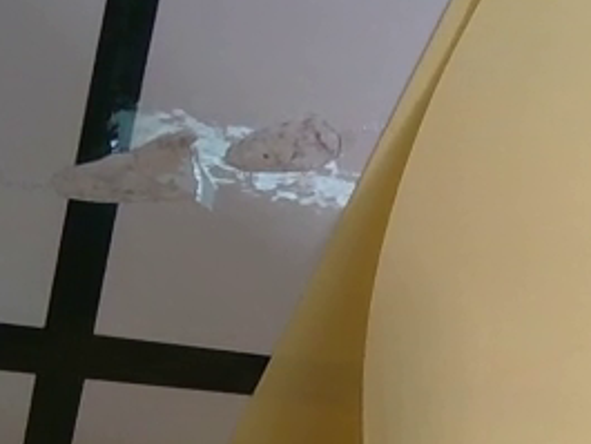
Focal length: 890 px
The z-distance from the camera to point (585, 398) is 9 centimeters.
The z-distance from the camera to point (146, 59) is 7 centimeters.
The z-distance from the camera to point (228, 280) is 8 centimeters.
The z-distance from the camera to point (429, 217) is 8 centimeters.
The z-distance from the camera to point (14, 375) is 7 centimeters.
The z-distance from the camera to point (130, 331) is 8 centimeters.
